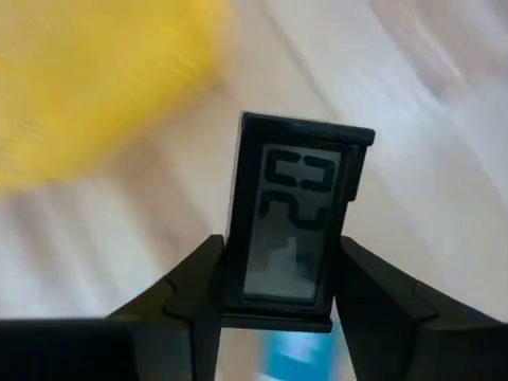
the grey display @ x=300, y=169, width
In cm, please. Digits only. 1.9
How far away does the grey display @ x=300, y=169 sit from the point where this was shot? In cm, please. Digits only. 8.9
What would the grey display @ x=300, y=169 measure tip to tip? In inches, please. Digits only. 1.6
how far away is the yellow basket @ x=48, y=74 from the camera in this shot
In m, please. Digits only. 0.228
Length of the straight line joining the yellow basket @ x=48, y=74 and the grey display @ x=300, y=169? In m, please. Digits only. 0.216
